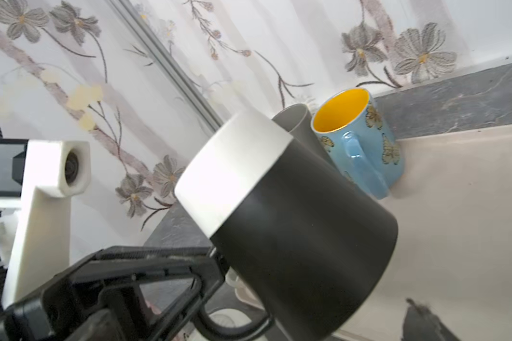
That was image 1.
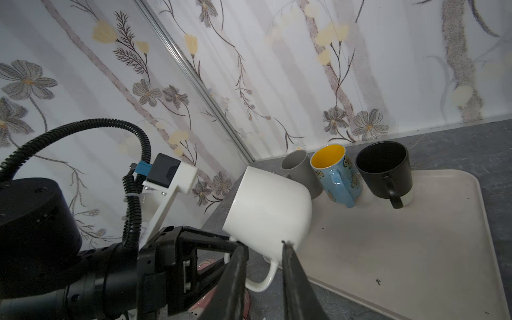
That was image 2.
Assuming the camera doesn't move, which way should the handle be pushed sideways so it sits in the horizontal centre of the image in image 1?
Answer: left
